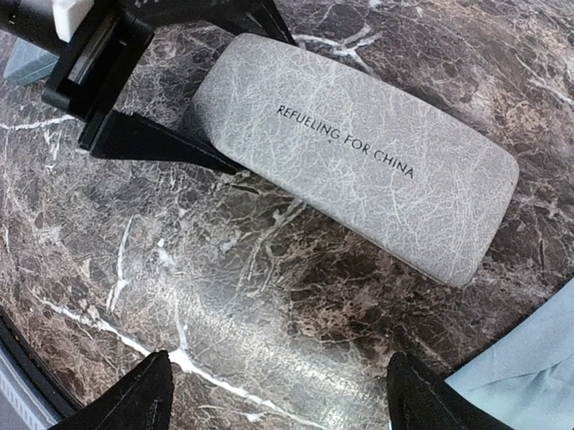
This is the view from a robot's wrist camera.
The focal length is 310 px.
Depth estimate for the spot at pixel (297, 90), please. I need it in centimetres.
13 cm

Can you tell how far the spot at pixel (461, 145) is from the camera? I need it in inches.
4 in

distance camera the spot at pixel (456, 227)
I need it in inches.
4 in

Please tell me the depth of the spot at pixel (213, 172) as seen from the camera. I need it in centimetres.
18 cm

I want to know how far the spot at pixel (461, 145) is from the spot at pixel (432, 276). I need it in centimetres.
6 cm

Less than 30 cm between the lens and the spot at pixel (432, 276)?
yes

